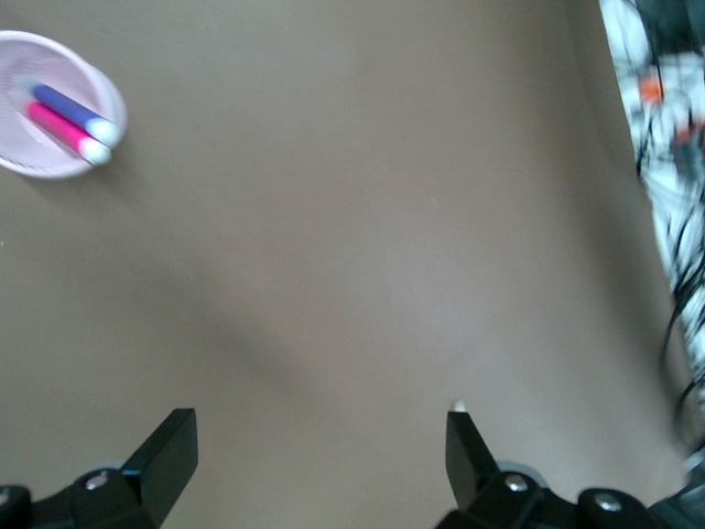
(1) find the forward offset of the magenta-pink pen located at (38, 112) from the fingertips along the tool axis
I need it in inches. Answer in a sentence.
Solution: The gripper's remaining advance to be level with the magenta-pink pen located at (38, 112) is 7.0 in.
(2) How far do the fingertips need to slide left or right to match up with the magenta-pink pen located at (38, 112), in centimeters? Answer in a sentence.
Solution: The side-to-side move that centers the gripper on the magenta-pink pen located at (38, 112) is 22.8 cm to the left.
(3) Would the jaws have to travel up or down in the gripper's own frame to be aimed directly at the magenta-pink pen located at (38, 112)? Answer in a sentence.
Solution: For pointing at the magenta-pink pen located at (38, 112), the required vertical shift in gripper coordinates is up.
